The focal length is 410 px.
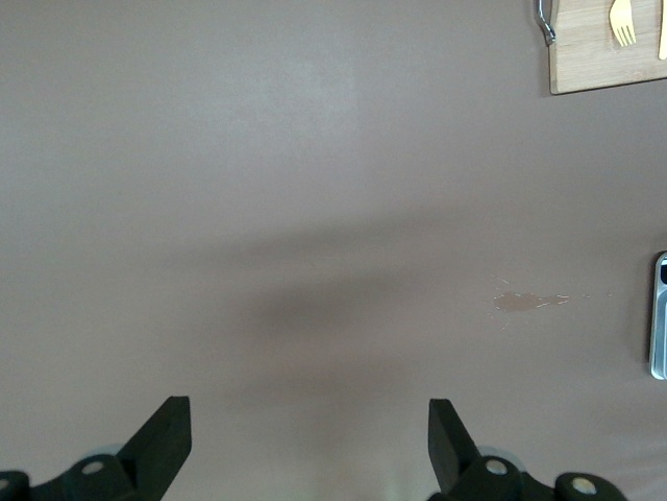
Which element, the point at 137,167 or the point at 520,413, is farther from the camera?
the point at 520,413

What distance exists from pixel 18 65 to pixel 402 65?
0.458 metres

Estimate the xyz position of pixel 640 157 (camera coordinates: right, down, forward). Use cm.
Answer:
(41.5, -13.4, 54.7)

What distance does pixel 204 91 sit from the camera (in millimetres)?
493

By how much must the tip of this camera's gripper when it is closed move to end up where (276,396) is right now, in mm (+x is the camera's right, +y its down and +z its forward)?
(-79, 148, 436)

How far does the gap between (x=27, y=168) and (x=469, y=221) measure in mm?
575

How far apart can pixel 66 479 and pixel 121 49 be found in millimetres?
516

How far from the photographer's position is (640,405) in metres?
0.646

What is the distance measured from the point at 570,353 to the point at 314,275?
16.23 inches

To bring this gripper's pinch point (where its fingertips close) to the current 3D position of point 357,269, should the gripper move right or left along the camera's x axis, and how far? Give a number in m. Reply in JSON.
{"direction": "right", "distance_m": 0.040}

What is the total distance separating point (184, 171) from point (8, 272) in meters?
0.274

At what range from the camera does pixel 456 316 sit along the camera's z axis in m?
0.588

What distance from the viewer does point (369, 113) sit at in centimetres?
51.2

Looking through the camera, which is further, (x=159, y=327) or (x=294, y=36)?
(x=159, y=327)

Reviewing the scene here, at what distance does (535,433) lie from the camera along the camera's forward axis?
0.645m

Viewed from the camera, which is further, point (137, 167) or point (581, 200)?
point (581, 200)

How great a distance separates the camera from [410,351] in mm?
596

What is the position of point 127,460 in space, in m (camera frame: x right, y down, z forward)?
(-0.060, 0.059, 0.114)

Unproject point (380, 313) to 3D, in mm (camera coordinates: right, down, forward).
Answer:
(63, 84, 579)

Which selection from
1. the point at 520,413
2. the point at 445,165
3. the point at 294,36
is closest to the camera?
the point at 294,36

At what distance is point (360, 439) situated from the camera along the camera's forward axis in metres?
0.628

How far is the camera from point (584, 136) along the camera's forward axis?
0.536 meters

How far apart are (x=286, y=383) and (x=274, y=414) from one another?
0.056 meters

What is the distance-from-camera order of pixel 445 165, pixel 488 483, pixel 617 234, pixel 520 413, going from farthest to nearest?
1. pixel 520 413
2. pixel 617 234
3. pixel 445 165
4. pixel 488 483

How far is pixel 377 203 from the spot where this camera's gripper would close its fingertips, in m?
0.404

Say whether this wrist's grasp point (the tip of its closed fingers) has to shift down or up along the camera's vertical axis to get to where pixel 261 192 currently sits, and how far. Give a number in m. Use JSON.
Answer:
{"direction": "up", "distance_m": 0.144}

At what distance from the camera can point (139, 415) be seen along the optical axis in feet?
1.948
